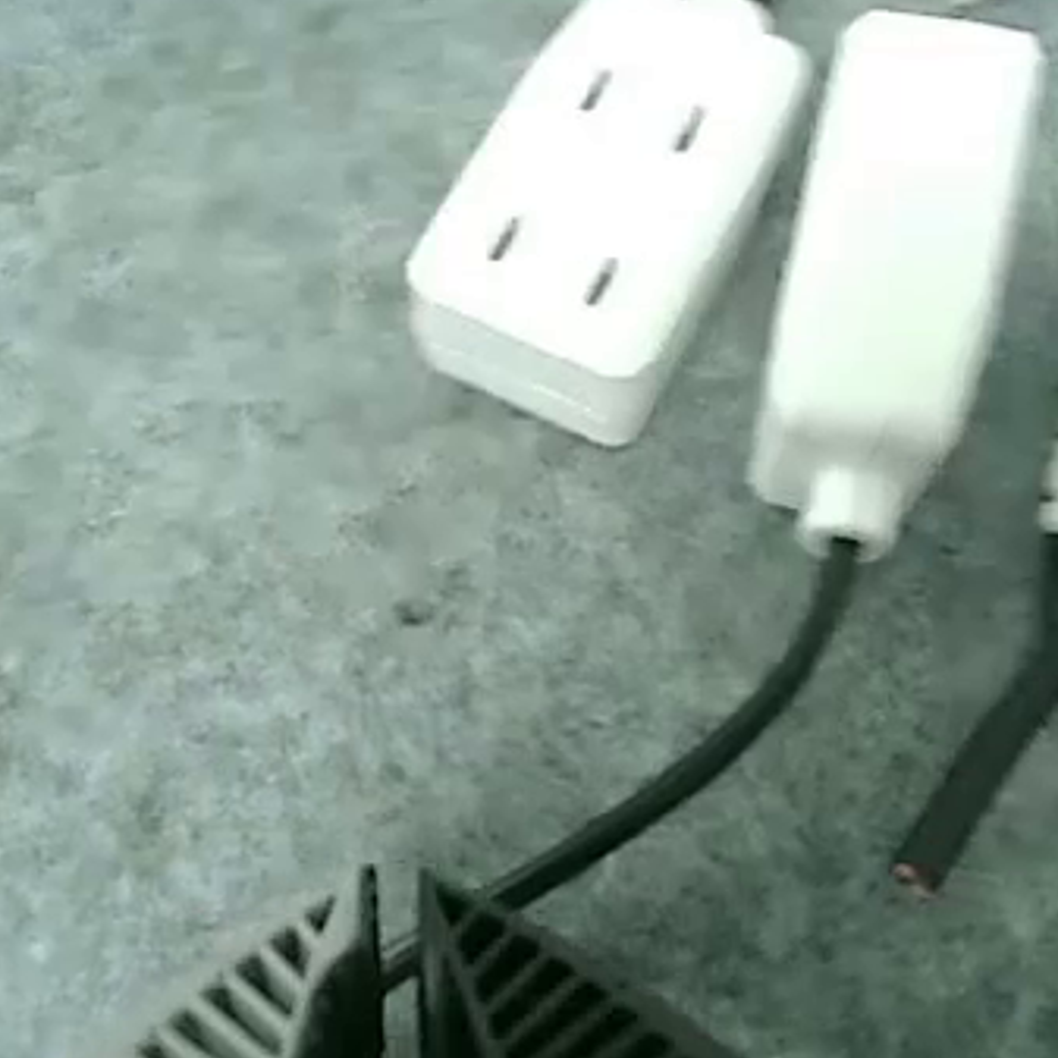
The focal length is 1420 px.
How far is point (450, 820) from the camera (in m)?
0.14
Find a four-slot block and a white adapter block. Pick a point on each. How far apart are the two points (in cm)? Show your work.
Four-slot block: at (607, 208), depth: about 14.1 cm
White adapter block: at (896, 240), depth: about 12.8 cm
Gap across the image: about 2.6 cm
Depth gap = 14.1 - 12.8 = 1.3 cm
Straight-line distance = sqrt(gap across the image^2 + depth gap^2) = sqrt(2.6^2 + 1.3^2) = 2.9 cm
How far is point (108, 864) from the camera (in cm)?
13.6
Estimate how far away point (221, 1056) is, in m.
0.10
